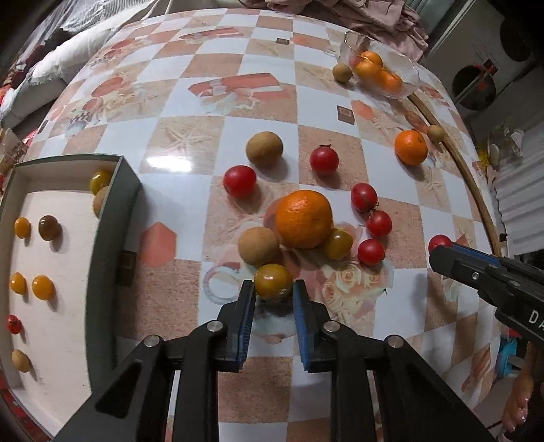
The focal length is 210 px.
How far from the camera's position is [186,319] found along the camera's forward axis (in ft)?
0.402

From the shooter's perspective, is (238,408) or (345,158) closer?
(238,408)

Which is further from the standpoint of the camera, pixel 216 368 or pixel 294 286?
pixel 294 286

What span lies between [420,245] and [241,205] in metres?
0.168

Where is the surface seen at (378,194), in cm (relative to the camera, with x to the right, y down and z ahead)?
(9.3, -3.3, 16.9)

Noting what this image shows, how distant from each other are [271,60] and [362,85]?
123 millimetres

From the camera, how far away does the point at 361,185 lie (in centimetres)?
14.9

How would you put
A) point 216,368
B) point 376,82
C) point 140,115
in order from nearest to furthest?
point 216,368
point 140,115
point 376,82

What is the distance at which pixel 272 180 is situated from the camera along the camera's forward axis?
0.510 ft

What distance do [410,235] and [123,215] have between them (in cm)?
23.8

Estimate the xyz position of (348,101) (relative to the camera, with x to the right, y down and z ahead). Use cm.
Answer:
(8.5, -14.9, 19.6)

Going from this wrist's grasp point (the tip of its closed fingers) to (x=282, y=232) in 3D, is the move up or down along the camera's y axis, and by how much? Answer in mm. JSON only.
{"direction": "up", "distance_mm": 35}

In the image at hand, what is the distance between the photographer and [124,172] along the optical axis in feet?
0.366

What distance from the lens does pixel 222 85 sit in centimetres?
17.4

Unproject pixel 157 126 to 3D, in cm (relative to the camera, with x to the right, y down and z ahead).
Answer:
(-10.6, -9.6, 15.2)

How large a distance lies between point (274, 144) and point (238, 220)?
0.059 meters

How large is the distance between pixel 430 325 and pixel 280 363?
151 mm

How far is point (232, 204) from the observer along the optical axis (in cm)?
14.6

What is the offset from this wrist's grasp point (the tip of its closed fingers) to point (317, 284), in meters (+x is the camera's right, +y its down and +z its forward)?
(0.031, 0.002, 0.011)

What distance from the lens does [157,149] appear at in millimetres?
147

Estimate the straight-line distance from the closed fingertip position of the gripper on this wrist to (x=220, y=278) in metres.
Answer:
0.036

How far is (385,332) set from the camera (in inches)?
5.53

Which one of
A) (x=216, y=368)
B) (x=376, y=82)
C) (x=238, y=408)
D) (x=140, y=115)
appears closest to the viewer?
(x=216, y=368)

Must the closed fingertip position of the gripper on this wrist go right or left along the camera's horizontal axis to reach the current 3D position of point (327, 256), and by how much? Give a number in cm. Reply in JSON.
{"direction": "right", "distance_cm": 3.9}

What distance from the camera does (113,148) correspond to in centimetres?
14.1

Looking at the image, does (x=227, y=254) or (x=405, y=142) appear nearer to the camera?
(x=227, y=254)

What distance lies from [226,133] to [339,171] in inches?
3.97
